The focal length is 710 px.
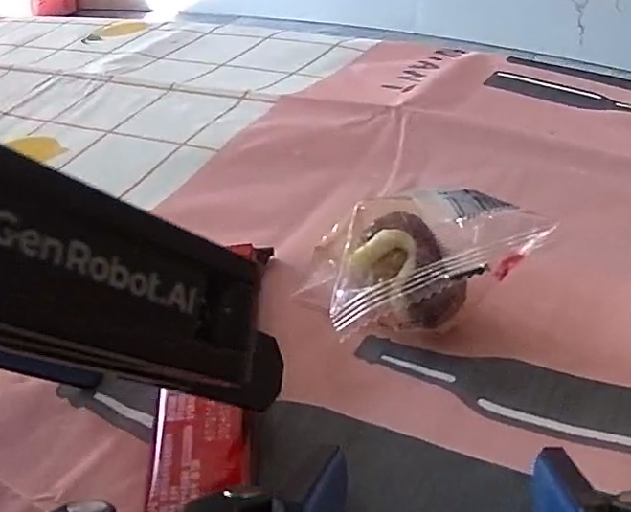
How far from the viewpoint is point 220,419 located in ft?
0.555

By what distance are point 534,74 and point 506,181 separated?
125mm

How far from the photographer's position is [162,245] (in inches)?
4.21

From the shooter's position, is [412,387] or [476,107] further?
[476,107]

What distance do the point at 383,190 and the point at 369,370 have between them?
99mm

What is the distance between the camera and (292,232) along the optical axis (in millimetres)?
264

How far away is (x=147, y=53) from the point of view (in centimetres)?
44.1

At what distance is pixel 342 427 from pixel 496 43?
152.4cm

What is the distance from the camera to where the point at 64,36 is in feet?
1.637

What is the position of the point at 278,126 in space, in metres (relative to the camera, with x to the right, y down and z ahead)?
(-0.018, -0.060, 0.331)

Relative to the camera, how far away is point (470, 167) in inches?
11.44

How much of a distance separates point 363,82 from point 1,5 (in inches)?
83.31

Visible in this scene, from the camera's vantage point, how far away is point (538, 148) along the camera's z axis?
0.978 ft

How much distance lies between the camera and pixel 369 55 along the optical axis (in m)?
0.408

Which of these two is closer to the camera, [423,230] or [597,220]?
[423,230]

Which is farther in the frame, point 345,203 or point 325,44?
point 325,44

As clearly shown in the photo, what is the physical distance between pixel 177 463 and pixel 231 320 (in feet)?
0.194

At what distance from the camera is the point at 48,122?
36.8 centimetres

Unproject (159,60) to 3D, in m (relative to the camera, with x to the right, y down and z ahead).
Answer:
(-0.099, -0.120, 0.428)

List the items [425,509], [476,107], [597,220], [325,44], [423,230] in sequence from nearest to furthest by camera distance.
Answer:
1. [425,509]
2. [423,230]
3. [597,220]
4. [476,107]
5. [325,44]

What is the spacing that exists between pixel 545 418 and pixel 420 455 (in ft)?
0.118

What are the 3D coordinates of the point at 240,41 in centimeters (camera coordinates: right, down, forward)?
(-5.1, -13.7, 44.8)

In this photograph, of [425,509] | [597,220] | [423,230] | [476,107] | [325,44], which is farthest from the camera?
[325,44]
